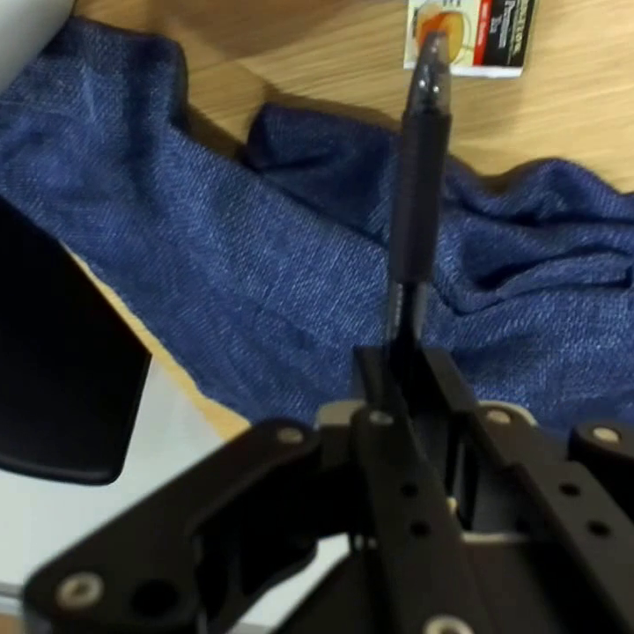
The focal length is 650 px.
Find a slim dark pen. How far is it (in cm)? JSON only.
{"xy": [427, 120], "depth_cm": 13.7}
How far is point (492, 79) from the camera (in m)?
0.36
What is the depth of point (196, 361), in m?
0.58
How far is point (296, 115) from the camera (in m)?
0.39
